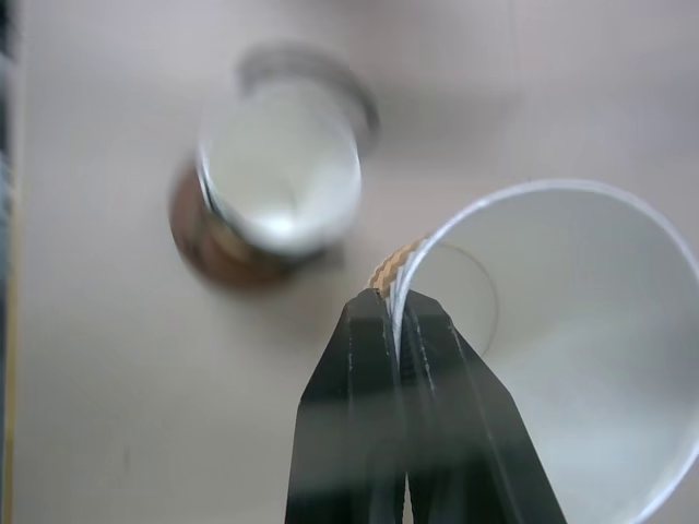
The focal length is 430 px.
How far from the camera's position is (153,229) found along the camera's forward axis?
27.3cm

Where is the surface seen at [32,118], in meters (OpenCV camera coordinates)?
(-0.187, -0.086, 0.255)

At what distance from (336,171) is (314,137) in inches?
0.84

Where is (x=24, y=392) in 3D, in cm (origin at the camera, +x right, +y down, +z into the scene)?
(-18.1, 7.4, 24.2)

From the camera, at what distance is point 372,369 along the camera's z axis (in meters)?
0.065

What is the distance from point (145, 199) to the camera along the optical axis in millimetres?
273

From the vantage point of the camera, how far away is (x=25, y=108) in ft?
0.834

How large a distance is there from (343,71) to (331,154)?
0.478 feet

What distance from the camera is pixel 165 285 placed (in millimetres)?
272

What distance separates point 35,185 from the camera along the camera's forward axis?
25.3cm

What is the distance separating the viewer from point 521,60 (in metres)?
0.423

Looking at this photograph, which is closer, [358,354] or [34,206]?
[358,354]

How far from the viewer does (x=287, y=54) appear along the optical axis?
1.051 feet

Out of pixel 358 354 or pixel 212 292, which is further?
pixel 212 292

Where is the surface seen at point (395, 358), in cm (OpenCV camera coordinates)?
(0.8, 1.6, 7.0)

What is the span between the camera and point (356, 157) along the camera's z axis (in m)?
0.216

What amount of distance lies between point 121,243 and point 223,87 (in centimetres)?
12.7

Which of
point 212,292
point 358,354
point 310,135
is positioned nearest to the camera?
point 358,354

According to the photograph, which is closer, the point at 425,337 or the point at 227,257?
the point at 425,337

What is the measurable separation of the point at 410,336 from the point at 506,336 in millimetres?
82

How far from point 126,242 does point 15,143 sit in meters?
0.084

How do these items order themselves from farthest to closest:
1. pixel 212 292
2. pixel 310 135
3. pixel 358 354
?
pixel 212 292 → pixel 310 135 → pixel 358 354

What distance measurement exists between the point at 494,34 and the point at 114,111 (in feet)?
1.137
